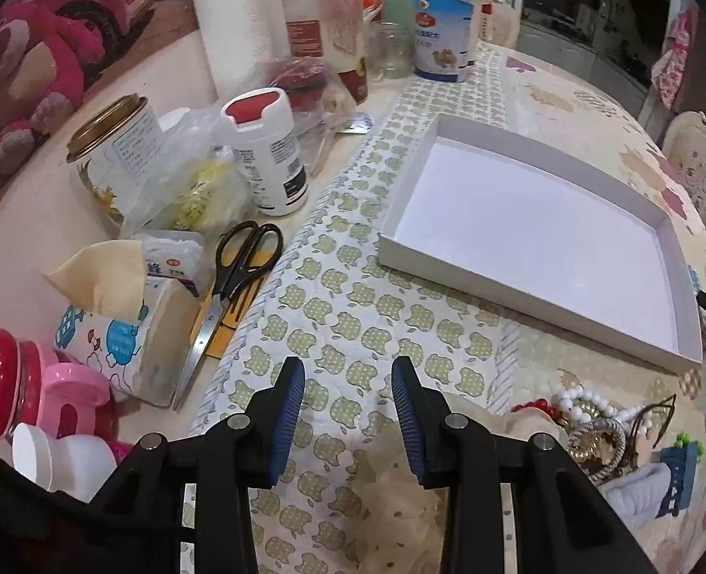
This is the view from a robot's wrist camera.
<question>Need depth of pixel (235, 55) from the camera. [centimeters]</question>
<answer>Depth: 25.0 cm.</answer>
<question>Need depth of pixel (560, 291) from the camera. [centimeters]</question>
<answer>That's 20.2 cm.</answer>
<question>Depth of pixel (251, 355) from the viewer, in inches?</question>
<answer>Looks like 7.6 in.</answer>
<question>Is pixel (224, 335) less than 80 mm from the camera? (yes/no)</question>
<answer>no</answer>
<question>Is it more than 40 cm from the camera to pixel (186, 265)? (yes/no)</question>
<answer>no</answer>
